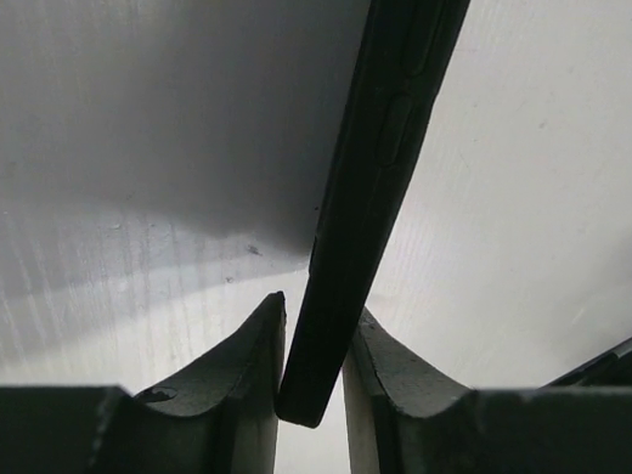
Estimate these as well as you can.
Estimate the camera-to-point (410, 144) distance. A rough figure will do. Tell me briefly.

The depth is 87 mm.

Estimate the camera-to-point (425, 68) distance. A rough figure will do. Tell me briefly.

The depth is 80 mm.

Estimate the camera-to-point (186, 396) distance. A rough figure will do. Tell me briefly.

The depth is 70 mm.

